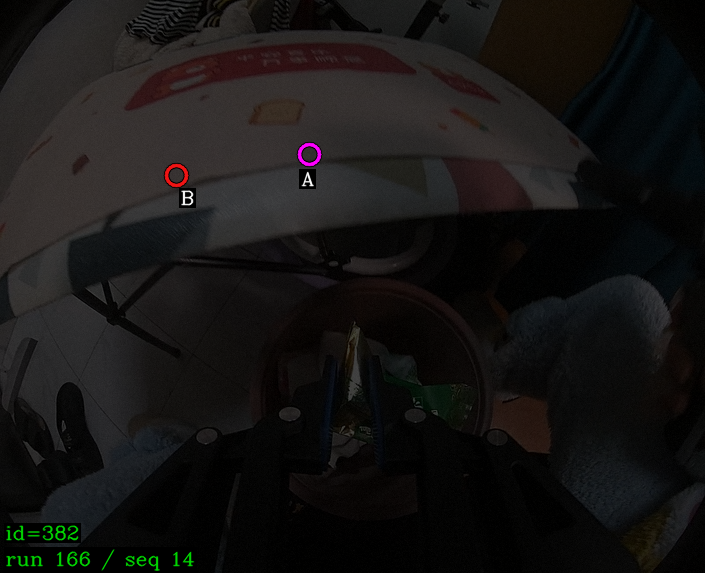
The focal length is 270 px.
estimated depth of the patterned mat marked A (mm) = 153
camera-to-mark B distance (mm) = 134
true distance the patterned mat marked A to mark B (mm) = 87
